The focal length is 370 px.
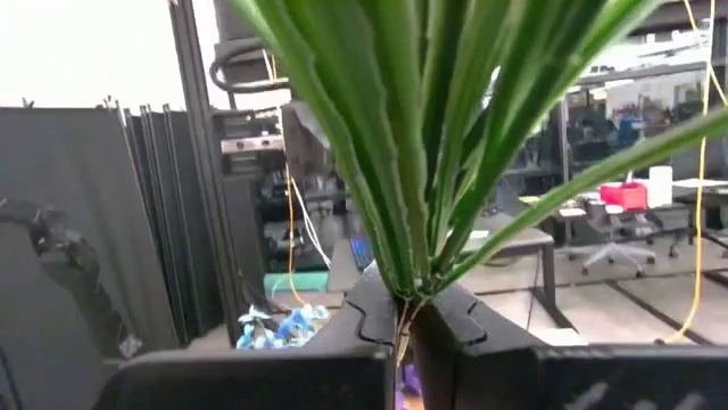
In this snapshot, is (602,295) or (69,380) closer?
(69,380)

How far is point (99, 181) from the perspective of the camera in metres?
2.155

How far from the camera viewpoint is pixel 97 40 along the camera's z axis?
2.623 metres

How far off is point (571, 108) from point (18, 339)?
4.450 meters

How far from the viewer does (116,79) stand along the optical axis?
105.84 inches

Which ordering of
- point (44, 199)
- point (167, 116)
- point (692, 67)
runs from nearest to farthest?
point (44, 199), point (167, 116), point (692, 67)

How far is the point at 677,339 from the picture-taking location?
212.1 centimetres

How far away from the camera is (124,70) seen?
273.5cm

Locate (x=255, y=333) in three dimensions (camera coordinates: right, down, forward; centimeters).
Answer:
(-14.1, 15.6, 44.8)

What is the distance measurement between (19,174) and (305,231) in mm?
2141

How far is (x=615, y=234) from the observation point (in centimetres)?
352.0

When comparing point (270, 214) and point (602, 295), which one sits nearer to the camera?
point (602, 295)

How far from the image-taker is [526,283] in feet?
10.277

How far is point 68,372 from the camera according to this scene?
2032mm

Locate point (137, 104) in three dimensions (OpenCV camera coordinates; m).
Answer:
(-1.751, -0.755, 2.727)

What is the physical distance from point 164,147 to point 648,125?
4301 mm

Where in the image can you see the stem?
(405, 298)

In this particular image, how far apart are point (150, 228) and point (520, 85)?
9.388ft
